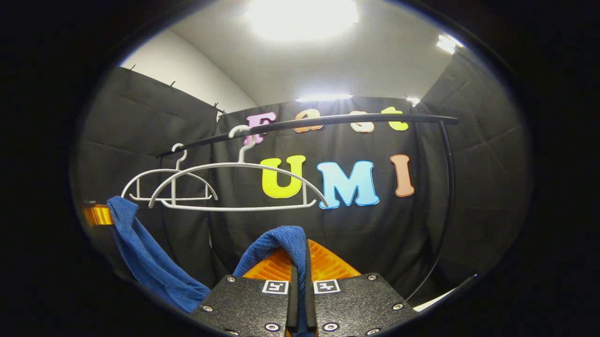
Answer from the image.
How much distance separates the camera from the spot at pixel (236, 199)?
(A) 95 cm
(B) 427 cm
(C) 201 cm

(A)

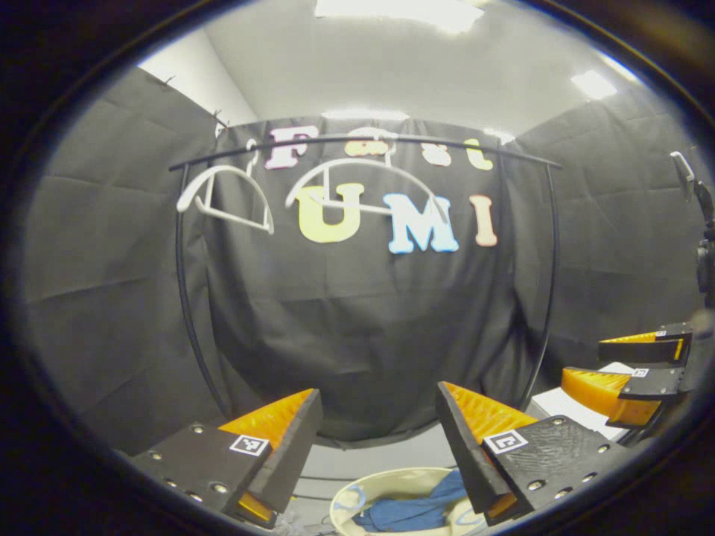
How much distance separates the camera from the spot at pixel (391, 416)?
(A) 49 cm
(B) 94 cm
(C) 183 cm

(B)

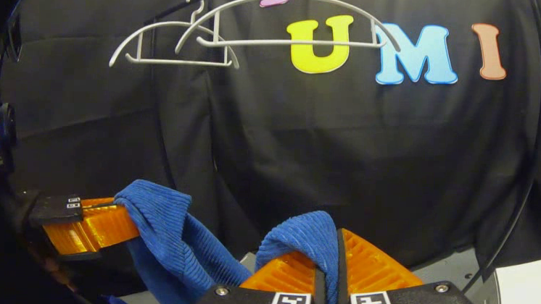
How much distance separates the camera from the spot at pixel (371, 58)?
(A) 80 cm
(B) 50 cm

(A)

